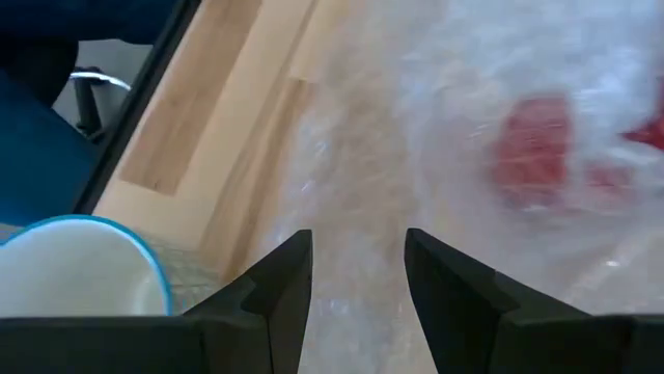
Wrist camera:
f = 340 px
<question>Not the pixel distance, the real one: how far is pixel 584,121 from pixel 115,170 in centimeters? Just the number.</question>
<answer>35.2</answer>
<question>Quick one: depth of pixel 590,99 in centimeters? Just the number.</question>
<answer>25.8</answer>
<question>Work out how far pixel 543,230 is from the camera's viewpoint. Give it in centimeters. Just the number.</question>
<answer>23.2</answer>
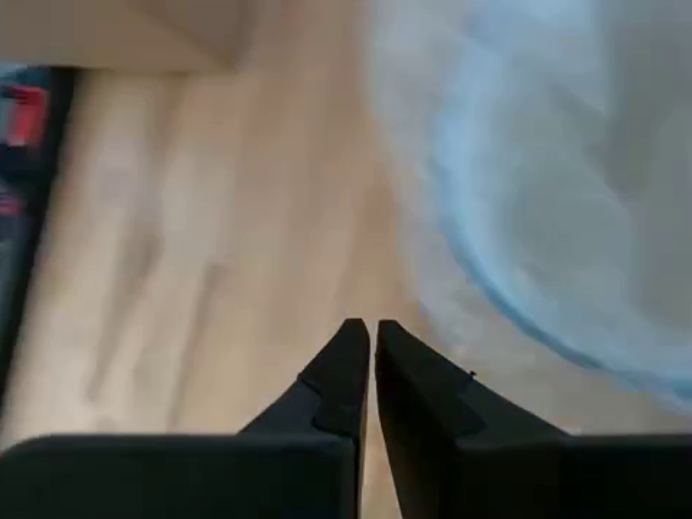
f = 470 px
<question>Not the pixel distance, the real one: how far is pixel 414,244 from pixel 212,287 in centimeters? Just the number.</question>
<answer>12.6</answer>
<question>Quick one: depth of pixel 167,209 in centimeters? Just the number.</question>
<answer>29.8</answer>
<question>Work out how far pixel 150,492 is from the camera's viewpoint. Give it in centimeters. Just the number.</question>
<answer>3.4</answer>
